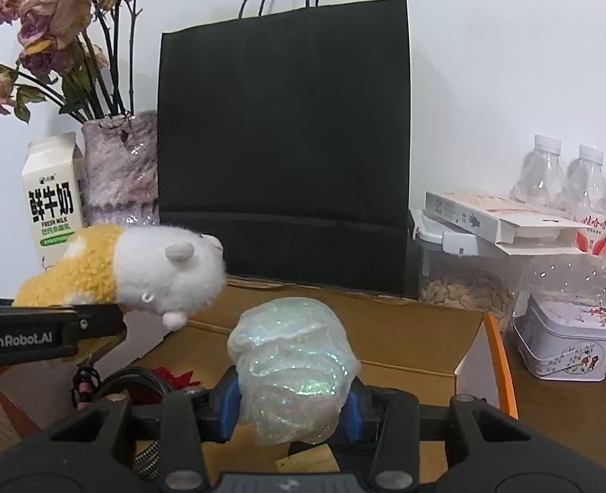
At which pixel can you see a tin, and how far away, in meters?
(568, 343), 0.251 meters

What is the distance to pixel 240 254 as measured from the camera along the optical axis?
0.34m

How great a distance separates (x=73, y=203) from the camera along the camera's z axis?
1.162 ft

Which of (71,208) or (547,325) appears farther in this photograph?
(71,208)

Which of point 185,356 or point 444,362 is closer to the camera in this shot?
point 444,362

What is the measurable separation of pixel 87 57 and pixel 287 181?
0.26m

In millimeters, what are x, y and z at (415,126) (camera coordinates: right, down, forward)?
(125, -136, 371)

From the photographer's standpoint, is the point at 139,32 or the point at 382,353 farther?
the point at 139,32

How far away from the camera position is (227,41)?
293mm

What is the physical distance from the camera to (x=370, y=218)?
29.6 cm

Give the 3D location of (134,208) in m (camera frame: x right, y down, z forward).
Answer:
(-0.184, -0.046, 0.361)

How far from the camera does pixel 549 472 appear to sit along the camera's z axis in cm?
4.5

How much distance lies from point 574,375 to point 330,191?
0.968ft

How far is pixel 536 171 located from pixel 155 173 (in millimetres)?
415

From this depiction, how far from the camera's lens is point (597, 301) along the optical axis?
0.29 m

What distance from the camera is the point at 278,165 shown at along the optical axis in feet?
1.02

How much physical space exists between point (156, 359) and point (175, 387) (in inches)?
3.76

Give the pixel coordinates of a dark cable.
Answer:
(131,384)

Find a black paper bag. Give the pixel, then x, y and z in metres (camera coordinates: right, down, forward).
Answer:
[284, 150], at (-0.015, -0.084, 0.305)

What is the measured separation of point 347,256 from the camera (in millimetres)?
311
